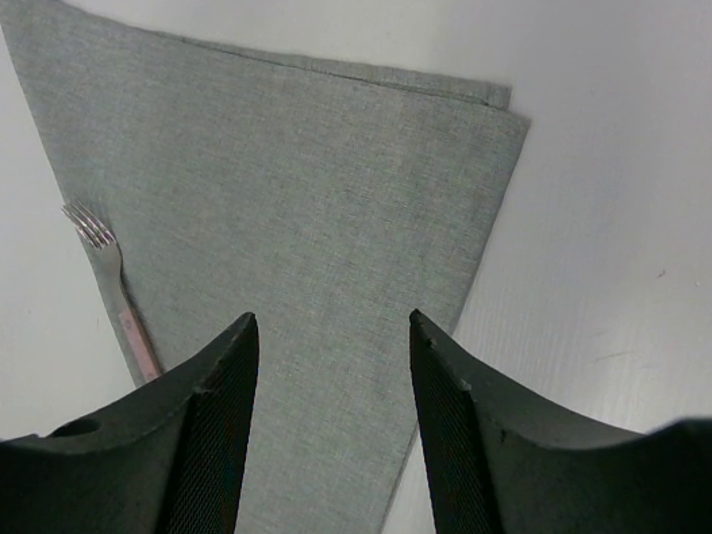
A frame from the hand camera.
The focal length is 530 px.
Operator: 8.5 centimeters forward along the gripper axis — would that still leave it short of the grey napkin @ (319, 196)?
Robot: Yep.
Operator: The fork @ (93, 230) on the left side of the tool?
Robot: Yep.
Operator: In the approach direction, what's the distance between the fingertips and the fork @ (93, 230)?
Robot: Approx. 21.7 centimeters.
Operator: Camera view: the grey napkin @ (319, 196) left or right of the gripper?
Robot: Left.
